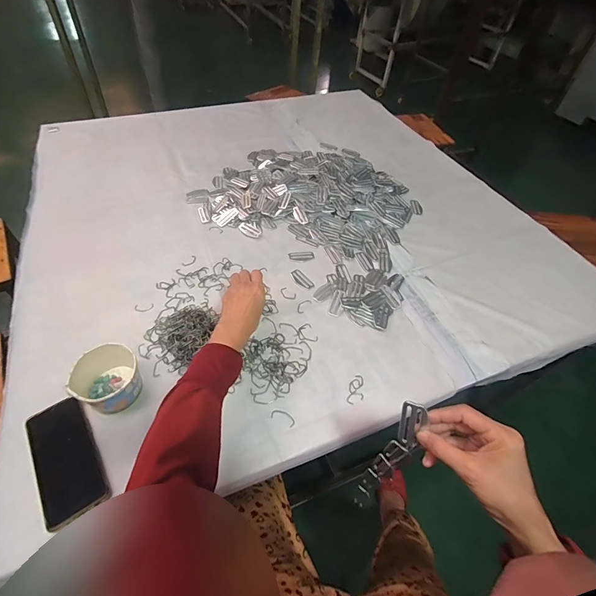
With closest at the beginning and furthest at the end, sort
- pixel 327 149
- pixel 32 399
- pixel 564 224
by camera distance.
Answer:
1. pixel 32 399
2. pixel 327 149
3. pixel 564 224

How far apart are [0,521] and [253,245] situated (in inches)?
23.92

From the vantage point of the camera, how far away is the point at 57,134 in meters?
1.002

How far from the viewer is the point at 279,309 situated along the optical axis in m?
0.696

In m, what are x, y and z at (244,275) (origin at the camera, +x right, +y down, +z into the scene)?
(-0.094, -0.040, 0.591)

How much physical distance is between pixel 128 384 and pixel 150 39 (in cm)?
253.3

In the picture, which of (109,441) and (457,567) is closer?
(109,441)

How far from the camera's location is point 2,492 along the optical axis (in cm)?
45.7

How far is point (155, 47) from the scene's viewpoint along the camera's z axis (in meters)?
2.135

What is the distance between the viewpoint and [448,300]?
75.0 centimetres

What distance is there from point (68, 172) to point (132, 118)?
1.185ft

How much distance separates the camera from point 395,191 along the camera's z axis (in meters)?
0.955

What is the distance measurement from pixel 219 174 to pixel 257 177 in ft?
0.381

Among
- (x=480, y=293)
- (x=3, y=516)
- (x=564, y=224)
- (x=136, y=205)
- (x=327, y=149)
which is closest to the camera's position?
(x=3, y=516)

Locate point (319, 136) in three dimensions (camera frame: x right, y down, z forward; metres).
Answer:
(0.071, -0.551, 1.142)

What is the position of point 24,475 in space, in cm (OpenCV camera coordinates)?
(-37.3, 24.0, 46.9)

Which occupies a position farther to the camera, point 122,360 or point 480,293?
point 480,293

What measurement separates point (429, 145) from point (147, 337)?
3.499 ft

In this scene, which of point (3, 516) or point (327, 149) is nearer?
point (3, 516)

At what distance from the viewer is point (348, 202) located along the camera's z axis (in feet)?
2.900

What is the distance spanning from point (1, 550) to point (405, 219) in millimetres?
946

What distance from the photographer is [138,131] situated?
1.077 meters

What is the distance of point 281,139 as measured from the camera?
44.59 inches
